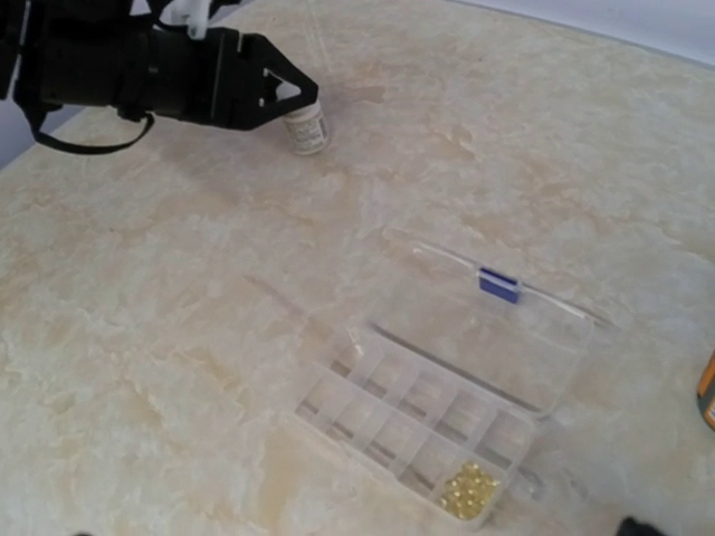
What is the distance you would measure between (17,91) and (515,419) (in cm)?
35.2

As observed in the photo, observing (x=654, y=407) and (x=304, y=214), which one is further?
(x=304, y=214)

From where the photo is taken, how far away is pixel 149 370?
367 millimetres

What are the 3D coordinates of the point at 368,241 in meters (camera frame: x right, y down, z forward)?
(0.011, -0.019, 0.399)

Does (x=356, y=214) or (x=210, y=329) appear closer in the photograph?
(x=210, y=329)

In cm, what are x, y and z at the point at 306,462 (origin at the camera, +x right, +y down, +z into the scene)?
(-2.5, 10.6, 30.2)

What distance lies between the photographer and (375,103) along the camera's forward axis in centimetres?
51.0

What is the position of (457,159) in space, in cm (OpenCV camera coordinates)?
(8.2, -8.5, 43.6)

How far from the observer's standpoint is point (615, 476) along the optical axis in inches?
10.22

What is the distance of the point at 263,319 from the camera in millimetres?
375

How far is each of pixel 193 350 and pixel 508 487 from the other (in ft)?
0.710

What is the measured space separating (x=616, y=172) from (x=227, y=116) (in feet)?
0.908

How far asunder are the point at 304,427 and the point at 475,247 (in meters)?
0.161

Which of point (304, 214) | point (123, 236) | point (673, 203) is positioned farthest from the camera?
point (123, 236)

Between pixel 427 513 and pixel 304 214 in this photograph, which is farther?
pixel 304 214

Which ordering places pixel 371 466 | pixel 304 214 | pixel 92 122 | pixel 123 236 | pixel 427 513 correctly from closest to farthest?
pixel 427 513
pixel 371 466
pixel 304 214
pixel 123 236
pixel 92 122

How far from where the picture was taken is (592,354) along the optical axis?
0.305m

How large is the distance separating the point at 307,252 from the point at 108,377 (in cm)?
16.4

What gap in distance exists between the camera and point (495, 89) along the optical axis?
486 millimetres

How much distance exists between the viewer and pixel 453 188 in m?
0.415

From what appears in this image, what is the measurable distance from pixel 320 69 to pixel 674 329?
1.392ft

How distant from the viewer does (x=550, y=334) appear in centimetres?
32.0

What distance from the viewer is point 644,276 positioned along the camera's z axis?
1.082 ft
